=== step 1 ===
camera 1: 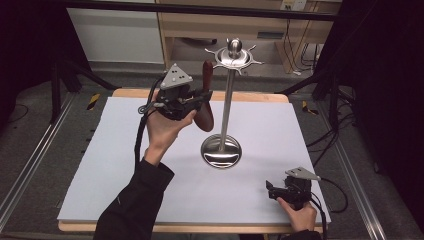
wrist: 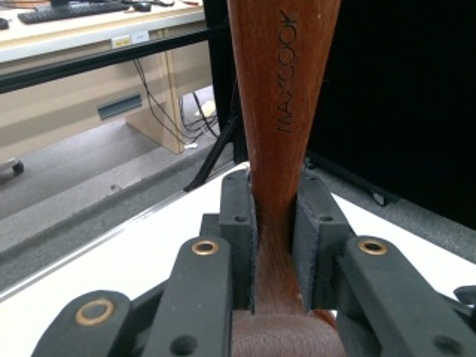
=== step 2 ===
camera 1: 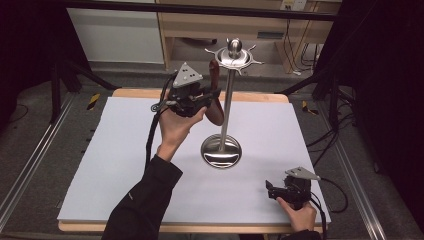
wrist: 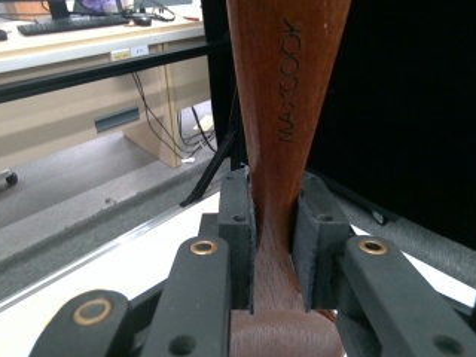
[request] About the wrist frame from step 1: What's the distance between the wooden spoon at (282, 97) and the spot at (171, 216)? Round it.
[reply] 22 inches.
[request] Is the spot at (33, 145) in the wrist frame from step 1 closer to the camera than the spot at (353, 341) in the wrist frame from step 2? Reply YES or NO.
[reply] NO.
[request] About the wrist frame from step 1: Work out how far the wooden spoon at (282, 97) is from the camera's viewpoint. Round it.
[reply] 3 inches.
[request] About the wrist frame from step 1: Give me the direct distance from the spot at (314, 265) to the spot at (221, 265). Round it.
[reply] 1 inch.
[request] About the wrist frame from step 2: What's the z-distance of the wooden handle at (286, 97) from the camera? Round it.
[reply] 3 inches.
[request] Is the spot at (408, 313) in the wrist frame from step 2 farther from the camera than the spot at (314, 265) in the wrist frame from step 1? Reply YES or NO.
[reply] NO.
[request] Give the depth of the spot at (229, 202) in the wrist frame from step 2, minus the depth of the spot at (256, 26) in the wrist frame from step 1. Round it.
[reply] 1 inch.
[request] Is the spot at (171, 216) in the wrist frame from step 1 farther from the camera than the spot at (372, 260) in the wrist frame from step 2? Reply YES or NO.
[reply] YES.
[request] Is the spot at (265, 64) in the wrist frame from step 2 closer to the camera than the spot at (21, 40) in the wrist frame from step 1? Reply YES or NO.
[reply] YES.
